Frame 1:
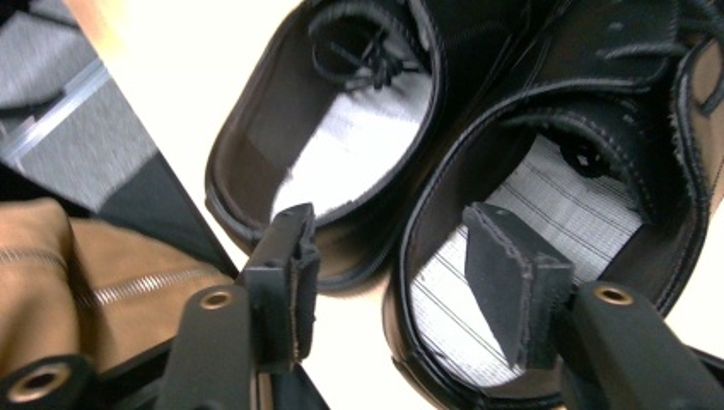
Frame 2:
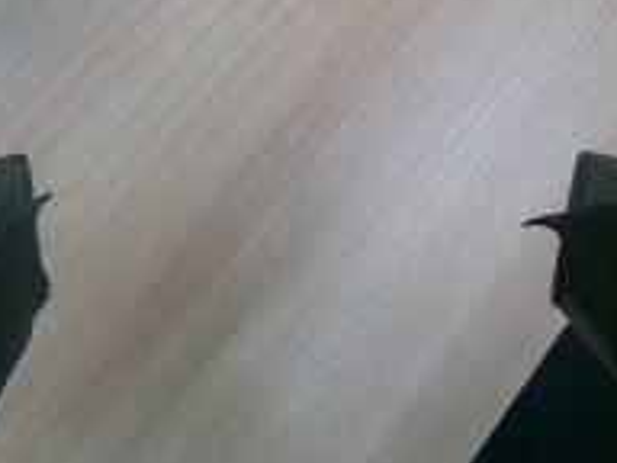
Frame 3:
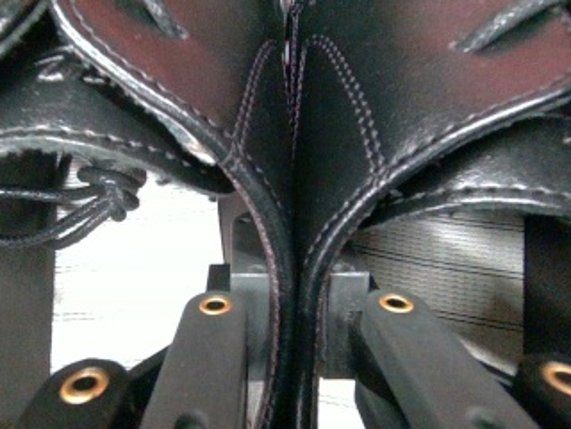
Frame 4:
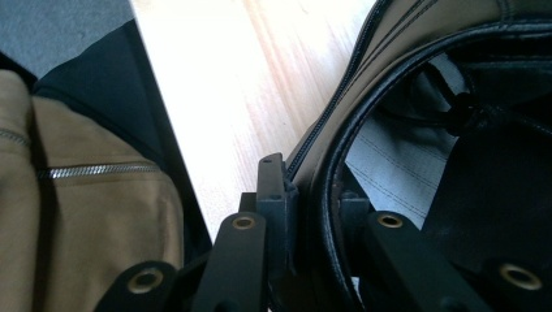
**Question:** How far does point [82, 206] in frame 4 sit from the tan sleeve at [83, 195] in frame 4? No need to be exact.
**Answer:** approx. 8mm

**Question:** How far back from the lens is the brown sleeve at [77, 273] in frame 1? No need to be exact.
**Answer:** approx. 260mm

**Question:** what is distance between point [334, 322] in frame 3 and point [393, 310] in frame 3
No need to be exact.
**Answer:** approx. 13mm

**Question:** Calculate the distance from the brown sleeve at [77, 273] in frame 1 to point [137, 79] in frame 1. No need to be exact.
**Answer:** approx. 151mm

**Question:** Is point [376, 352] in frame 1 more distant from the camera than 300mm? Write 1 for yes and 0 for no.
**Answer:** 0

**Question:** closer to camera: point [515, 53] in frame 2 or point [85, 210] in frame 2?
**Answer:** point [85, 210] in frame 2

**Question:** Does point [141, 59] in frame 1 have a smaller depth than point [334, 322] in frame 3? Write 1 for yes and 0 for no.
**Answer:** 0

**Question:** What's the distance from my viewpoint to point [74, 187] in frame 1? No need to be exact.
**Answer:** approx. 1145mm

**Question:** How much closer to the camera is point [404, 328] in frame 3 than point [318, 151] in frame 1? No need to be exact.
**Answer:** 164mm

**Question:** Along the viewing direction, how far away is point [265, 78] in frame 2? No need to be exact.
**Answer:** approx. 182mm

